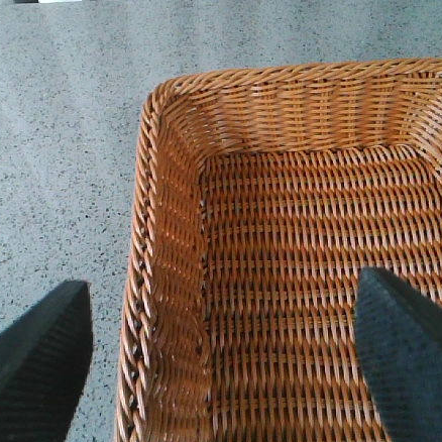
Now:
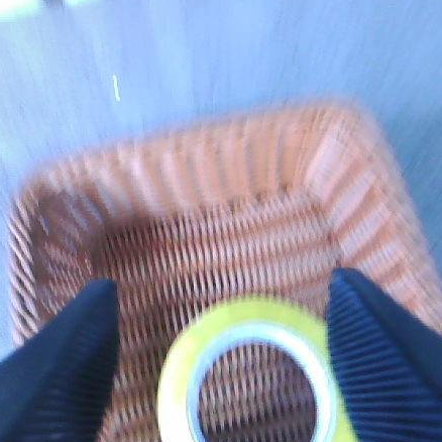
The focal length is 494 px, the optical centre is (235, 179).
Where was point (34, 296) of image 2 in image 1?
[155, 170]
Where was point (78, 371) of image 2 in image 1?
on the gripper
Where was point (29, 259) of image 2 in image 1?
[154, 142]
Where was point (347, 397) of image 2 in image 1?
on the gripper
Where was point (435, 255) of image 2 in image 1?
out of view
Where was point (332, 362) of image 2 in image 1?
on the gripper
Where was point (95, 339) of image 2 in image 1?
on the gripper
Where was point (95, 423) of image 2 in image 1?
on the gripper
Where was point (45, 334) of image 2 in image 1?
on the gripper
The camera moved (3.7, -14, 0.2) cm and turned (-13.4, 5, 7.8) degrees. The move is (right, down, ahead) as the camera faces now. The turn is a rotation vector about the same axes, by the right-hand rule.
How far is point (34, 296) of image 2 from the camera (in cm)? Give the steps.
Same point in image 1: (155, 170)
Lens distortion: small
Corrected for the turn = (155, 170) rotated by (13.4, -5, -7.8) degrees = (98, 66)
Shift in y = 66 - 296 = -230 px
Pixels from centre = 66 - 179 = -113 px
Depth = (focal length × move down - pixels from centre × move ahead) / shift = (494 × (-14) - (-113) × 0.2) / (-230) = (-6916 - (-22.6)) / (-230) = -6893.4 / (-230) = 30.0 cm
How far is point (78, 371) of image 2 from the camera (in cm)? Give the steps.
Same point in image 1: it moves with the camera, so can't triangulate
Estimated depth ≈ 7.3 cm
